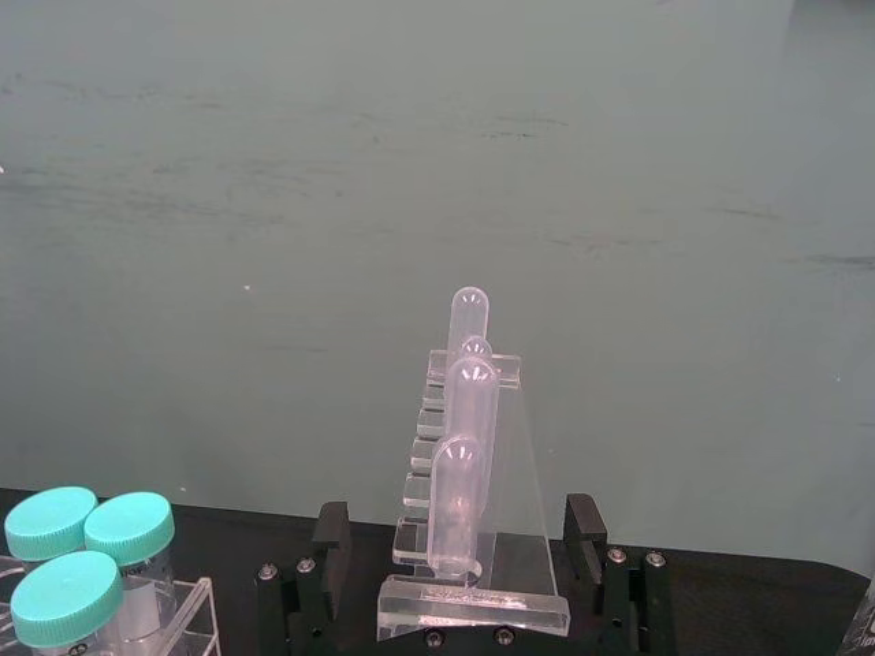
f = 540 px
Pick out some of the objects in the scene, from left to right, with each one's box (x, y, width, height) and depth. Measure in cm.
- clear plastic bottle holder: [0, 556, 221, 100]; 29.3 cm
- teal-capped plastic bottle: [4, 487, 93, 84]; 22.8 cm
- teal-capped plastic bottle: [11, 551, 112, 105]; 19.4 cm
- teal-capped plastic bottle: [85, 492, 91, 163]; 22.8 cm

